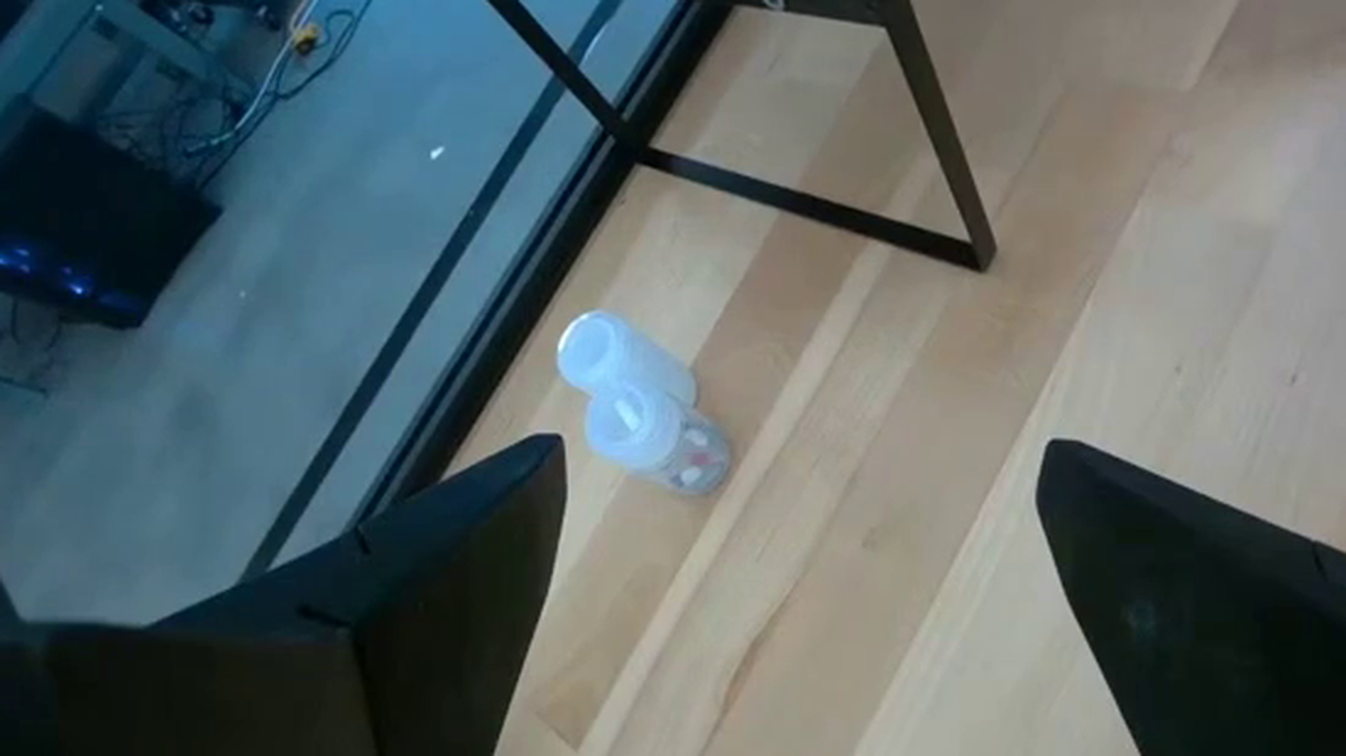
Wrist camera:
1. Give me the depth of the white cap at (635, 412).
It's 11.5 in away.
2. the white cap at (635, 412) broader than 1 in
yes
